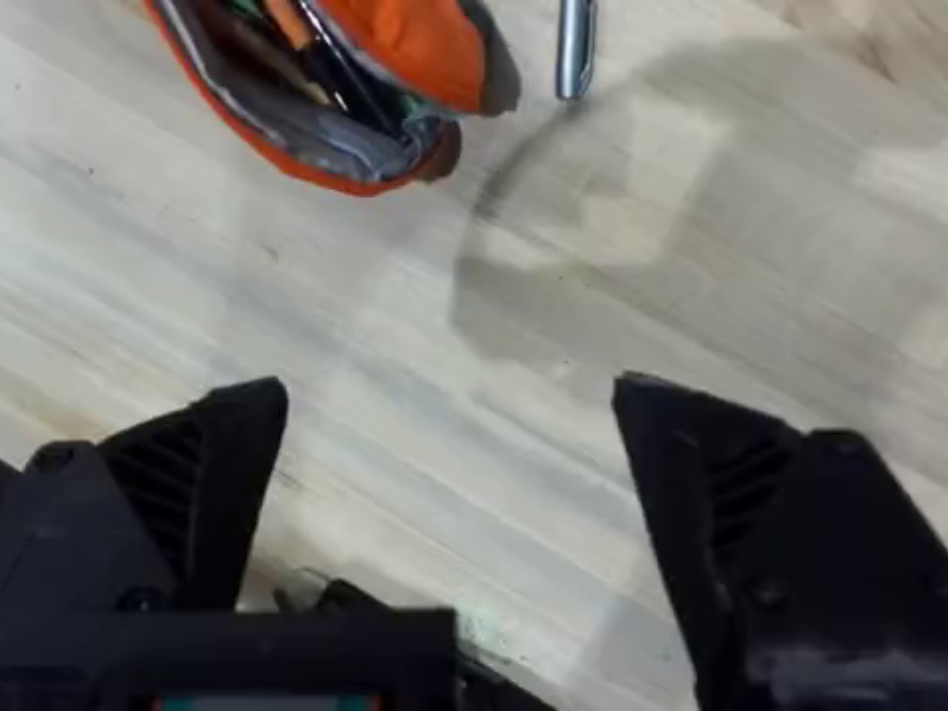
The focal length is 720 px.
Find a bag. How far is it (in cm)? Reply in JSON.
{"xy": [360, 139], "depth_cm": 31.2}
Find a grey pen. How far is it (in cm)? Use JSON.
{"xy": [575, 62], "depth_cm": 31.5}
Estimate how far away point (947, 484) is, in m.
0.34
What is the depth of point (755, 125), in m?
0.31
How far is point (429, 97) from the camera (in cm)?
27.9
